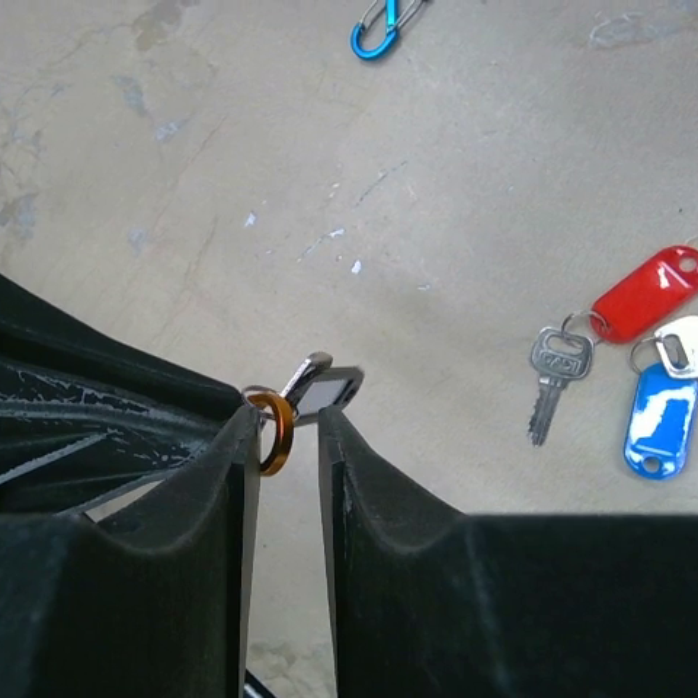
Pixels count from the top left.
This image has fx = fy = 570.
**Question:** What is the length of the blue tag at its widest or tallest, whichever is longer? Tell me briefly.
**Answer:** Taking its longest dimension, the blue tag measures about 4.1 cm.

